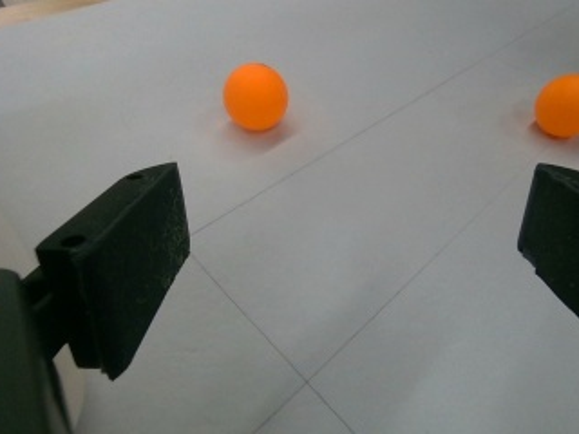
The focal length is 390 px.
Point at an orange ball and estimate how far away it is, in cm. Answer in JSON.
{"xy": [570, 105], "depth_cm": 24.3}
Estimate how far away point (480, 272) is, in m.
0.19
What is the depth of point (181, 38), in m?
0.33
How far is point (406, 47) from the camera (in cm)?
34.5
